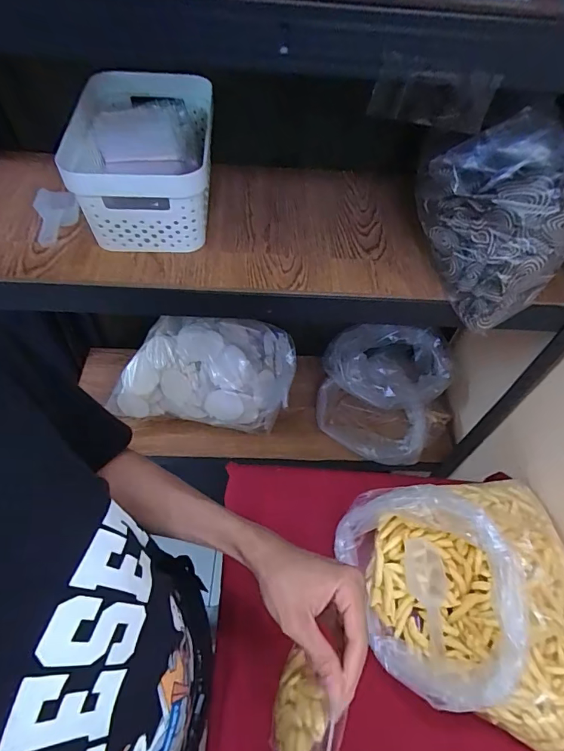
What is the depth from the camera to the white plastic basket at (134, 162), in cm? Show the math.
Opposite edges: (133, 72), (133, 252)
Real span parallel to the image plane: about 25.5 cm
Span in pixels = 252 - 72 = 180 px
Focal length: about 430 px
Depth = focal length * real span / span in pixels = 430 * 25.5 / 180 = 60.9 cm
